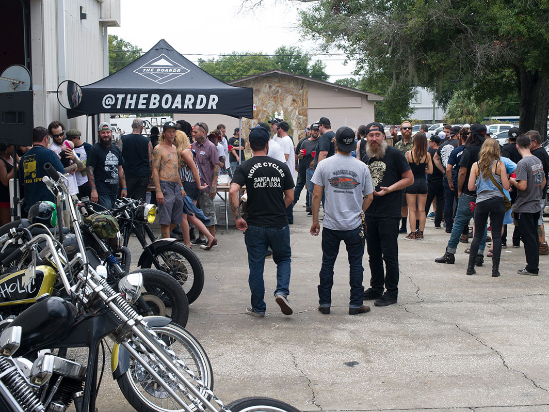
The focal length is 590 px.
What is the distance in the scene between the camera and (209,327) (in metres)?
5.76

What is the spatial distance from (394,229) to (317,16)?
16.7 meters

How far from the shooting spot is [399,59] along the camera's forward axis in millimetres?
19907

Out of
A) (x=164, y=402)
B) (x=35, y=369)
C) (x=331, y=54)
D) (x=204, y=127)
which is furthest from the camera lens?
(x=331, y=54)

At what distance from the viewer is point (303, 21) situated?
21.7m

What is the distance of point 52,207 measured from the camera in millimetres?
5093

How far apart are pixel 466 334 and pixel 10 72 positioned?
665cm

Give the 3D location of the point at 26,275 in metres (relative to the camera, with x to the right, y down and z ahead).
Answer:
(-1.50, 0.42, 3.55)

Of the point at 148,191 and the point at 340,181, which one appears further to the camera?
the point at 148,191

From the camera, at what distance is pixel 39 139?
23.7ft

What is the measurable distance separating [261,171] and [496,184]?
3575 millimetres

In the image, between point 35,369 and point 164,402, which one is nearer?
point 35,369

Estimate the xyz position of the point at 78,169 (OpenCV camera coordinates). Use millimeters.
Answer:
(-2960, -556, 8839)

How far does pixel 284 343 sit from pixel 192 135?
7385 millimetres

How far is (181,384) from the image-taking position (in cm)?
289

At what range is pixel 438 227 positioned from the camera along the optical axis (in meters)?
12.2

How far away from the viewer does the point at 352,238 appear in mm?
6087

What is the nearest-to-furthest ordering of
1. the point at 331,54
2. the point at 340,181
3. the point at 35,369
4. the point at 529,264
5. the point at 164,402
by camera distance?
1. the point at 35,369
2. the point at 164,402
3. the point at 340,181
4. the point at 529,264
5. the point at 331,54

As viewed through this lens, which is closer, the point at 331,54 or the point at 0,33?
the point at 0,33

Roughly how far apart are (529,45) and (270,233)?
564 inches

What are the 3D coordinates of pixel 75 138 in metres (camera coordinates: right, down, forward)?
(-3.27, -1.11, 9.62)

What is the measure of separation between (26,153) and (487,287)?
593cm

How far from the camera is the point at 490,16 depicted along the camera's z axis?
17.2 m
